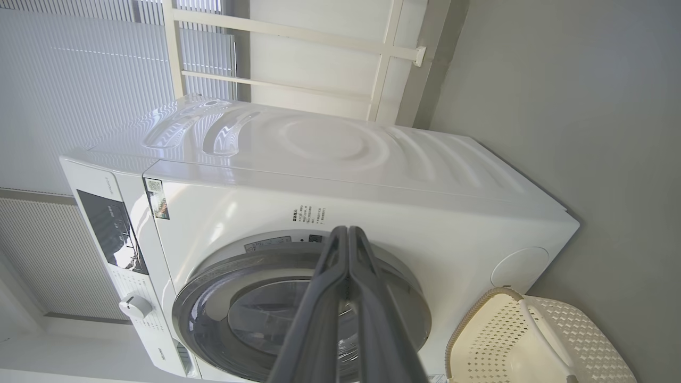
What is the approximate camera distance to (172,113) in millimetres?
513

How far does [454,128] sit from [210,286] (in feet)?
2.528

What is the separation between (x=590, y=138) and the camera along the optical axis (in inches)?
16.26

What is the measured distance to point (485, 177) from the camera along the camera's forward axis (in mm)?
480

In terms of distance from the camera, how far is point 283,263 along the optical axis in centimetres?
34.7

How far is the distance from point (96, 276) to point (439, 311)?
5.885 feet

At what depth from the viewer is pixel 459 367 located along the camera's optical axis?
515 mm

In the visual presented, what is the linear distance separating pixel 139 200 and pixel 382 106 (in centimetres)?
92.5

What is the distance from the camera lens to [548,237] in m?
0.405

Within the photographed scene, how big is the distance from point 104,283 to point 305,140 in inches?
66.26

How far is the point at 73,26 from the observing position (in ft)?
2.719

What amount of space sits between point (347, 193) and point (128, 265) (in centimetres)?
38.1

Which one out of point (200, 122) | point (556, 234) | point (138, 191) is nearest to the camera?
point (138, 191)

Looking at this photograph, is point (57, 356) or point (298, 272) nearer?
point (298, 272)

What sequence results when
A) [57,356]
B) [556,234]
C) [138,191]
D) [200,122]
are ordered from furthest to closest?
[57,356] > [200,122] > [556,234] > [138,191]

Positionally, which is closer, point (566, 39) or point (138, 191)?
point (138, 191)

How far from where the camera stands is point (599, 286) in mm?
375

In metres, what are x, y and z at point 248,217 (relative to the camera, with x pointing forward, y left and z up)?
(0.365, 0.128, -0.039)

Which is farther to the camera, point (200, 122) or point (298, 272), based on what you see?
point (200, 122)

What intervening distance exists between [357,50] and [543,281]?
880mm

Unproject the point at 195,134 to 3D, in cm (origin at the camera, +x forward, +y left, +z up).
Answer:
(44.9, 25.2, 9.8)

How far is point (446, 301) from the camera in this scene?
0.480 m

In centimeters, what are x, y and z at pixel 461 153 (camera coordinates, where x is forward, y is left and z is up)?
(56.9, -27.0, 8.0)
